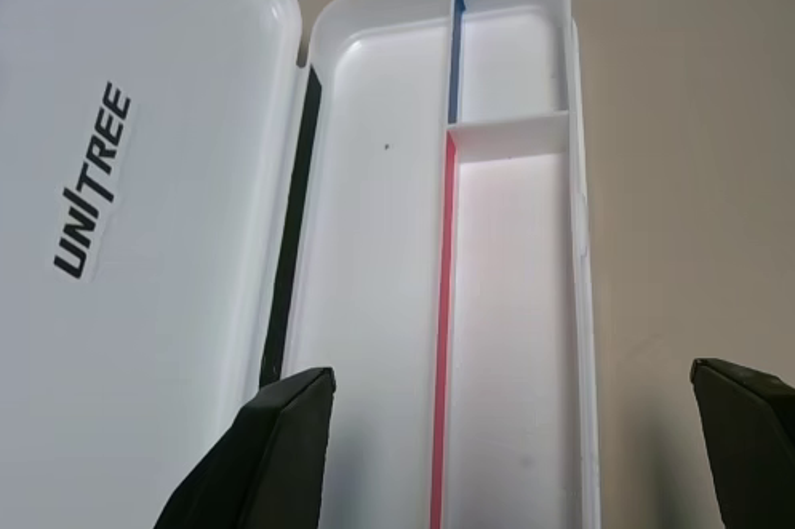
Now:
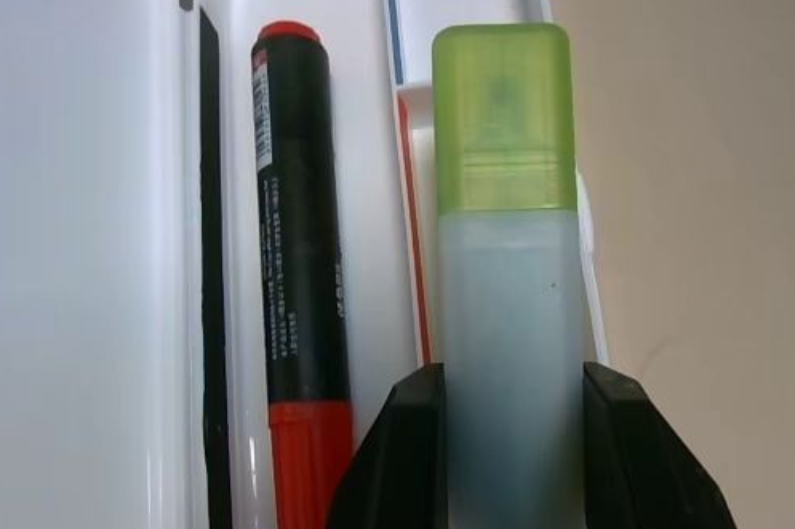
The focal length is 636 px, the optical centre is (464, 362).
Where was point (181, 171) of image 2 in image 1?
[277, 177]
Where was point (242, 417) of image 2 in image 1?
[293, 361]
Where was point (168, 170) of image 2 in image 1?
[268, 174]
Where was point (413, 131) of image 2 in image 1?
[459, 161]
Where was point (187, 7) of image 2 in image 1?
[302, 64]
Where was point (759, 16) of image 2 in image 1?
[751, 89]
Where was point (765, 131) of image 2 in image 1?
[749, 176]
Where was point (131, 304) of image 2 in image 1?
[225, 263]
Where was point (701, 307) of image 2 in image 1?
[679, 309]
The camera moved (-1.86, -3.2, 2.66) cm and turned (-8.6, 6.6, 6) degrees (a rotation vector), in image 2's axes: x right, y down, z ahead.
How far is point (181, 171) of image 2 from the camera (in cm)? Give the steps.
Match in image 1: (277, 177)
Lens distortion: small
Corrected for the turn = (277, 177) rotated by (8.6, -6.6, -6) degrees = (155, 84)
Shift in y = 84 − 171 = -87 px
Pixels from centre = 84 − 362 = -278 px
Depth = (focal length × move down − pixels from centre × move ahead) / shift = (636 × (-3.2) − (-278) × 2.66) / (-87) = (-2035.2 − (-739.48)) / (-87) = -1295.72 / (-87) = 14.9 cm
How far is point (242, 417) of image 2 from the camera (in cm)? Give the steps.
Match in image 1: (293, 361)
Lens distortion: small
Corrected for the turn = (293, 361) rotated by (8.6, -6.6, -6) degrees = (205, 286)
Shift in y = 286 − 417 = -131 px
Pixels from centre = 286 − 362 = -76 px
Depth = (focal length × move down − pixels from centre × move ahead) / shift = (636 × (-3.2) − (-76) × 2.66) / (-131) = (-2035.2 − (-202.16)) / (-131) = -1833.04 / (-131) = 14.0 cm
